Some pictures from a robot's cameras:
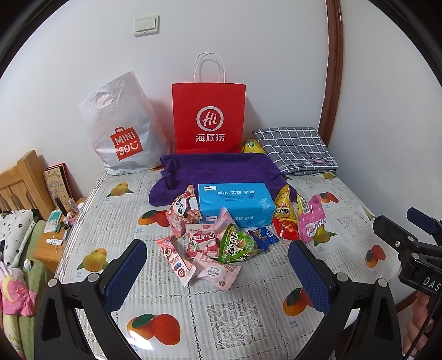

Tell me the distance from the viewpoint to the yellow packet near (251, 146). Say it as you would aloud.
Sixty centimetres.
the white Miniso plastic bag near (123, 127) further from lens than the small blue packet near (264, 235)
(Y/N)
Y.
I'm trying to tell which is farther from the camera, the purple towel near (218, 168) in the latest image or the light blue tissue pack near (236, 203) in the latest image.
The purple towel.
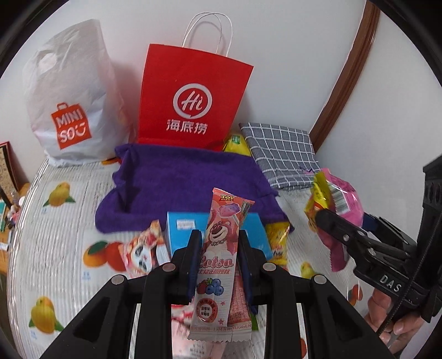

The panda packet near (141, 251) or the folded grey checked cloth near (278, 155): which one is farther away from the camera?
The folded grey checked cloth.
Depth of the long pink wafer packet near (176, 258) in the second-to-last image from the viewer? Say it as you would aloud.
Twenty-six centimetres.
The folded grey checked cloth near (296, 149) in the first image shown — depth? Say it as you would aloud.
Sixty-one centimetres.
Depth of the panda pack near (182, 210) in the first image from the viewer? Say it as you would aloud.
Thirty-two centimetres.
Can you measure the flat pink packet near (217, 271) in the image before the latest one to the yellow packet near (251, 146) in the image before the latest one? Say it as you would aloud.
Forty-eight centimetres.
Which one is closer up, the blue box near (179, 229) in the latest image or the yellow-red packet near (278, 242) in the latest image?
The blue box.
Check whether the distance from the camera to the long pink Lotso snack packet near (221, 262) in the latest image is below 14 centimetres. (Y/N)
Y.
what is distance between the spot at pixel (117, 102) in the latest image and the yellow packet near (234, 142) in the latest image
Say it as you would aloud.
Thirty-three centimetres.
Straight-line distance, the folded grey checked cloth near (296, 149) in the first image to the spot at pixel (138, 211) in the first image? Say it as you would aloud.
Sixty centimetres.
